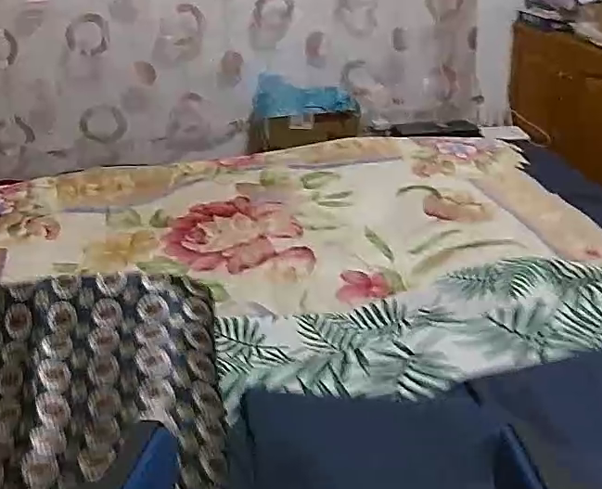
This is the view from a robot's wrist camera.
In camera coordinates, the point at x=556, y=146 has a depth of 189.1 centimeters.
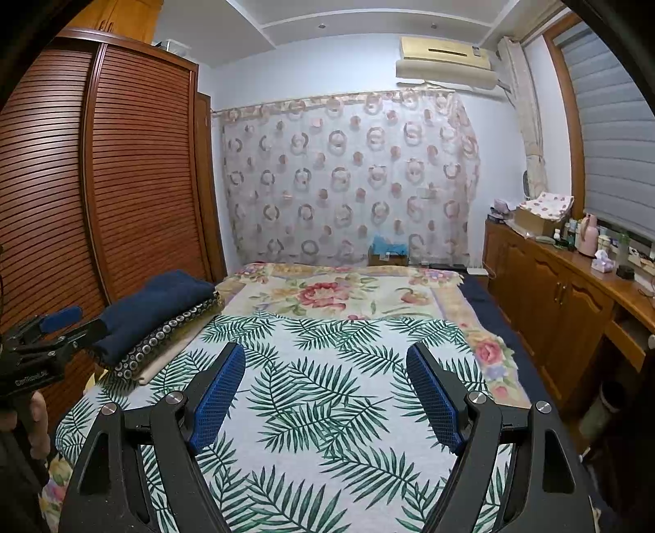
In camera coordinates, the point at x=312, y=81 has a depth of 161.6 centimeters.
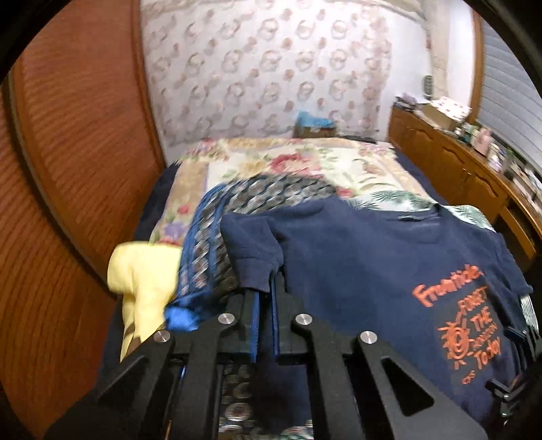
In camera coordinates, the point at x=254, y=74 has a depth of 137.6 centimeters.
